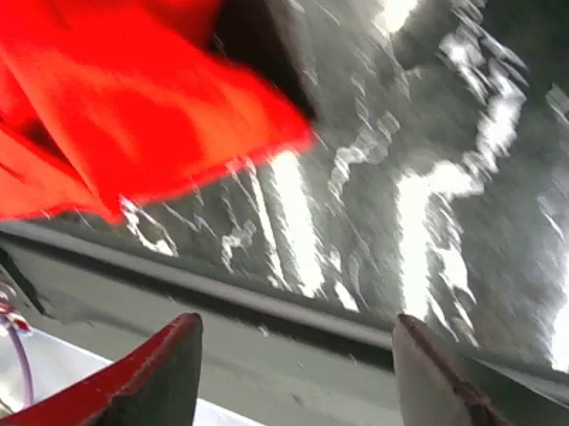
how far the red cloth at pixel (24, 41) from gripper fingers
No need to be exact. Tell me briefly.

The gap is 11 centimetres.

